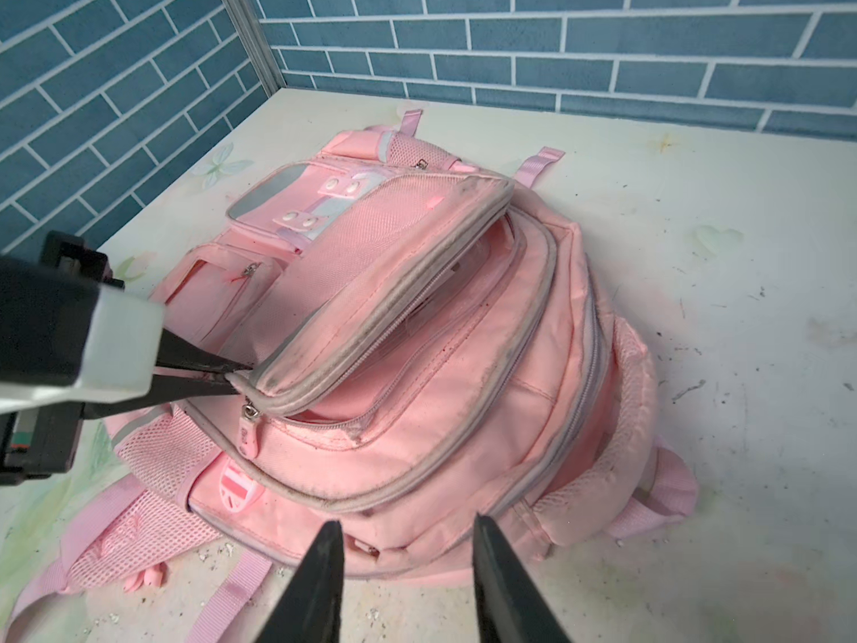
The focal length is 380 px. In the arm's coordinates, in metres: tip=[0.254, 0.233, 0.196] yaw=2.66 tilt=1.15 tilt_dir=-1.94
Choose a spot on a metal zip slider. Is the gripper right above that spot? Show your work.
Metal zip slider: at (242, 442)
Where the gripper would land: (471, 599)
Gap right in the image: about -0.118 m
Gap up in the image: about 0.068 m
Image right, in the arm's axes = (cos(yaw), sin(yaw)) = (cos(2.66), sin(2.66)) = (-0.886, 0.463)
Image up, in the arm's axes = (-sin(yaw), cos(yaw)) = (-0.463, -0.886)
Move = gap right * image right + gap up * image up = -0.118 * (-0.886, 0.463) + 0.068 * (-0.463, -0.886) = (0.073, -0.115) m
Target = tip + move = (0.254, 0.233) + (0.073, -0.115) = (0.327, 0.118) m
Length of the move = sqrt(0.073^2 + (-0.115)^2) = 0.136 m
Lined up (within 0.02 m)? 0.136 >= 0.02, so no
